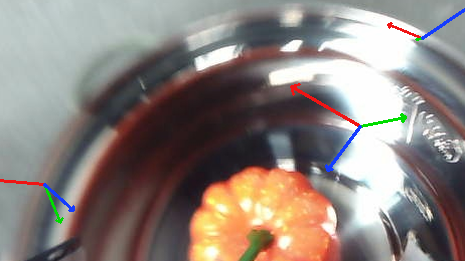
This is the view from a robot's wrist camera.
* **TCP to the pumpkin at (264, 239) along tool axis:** 7.2 cm
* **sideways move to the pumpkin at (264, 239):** right by 1.0 cm
